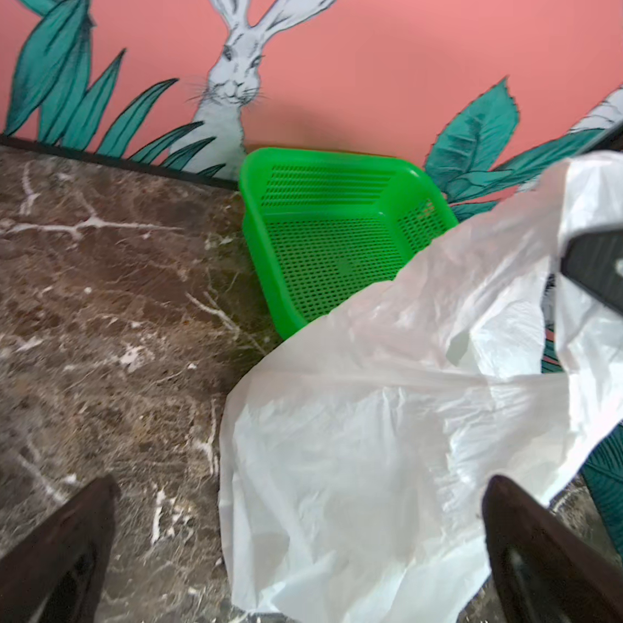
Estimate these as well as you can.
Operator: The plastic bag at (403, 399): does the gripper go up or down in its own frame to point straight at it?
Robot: Down
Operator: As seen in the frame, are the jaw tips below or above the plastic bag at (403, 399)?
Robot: Below
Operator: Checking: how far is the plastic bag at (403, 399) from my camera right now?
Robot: Approx. 0.200 metres
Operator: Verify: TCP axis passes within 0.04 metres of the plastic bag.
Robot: No
